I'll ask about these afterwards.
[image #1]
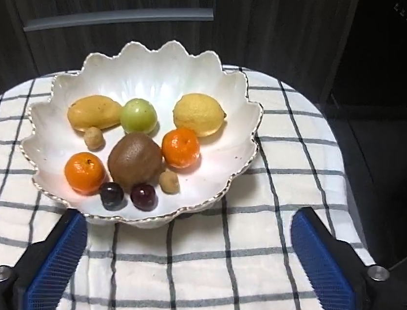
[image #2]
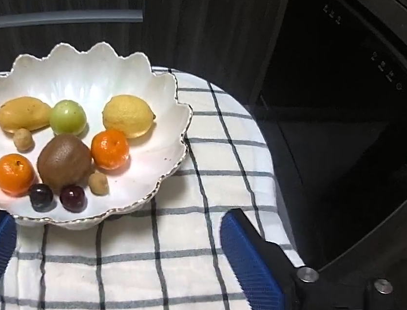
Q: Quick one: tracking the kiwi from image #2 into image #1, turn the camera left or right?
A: Right
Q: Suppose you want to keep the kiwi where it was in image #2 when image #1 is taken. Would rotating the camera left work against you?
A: Yes
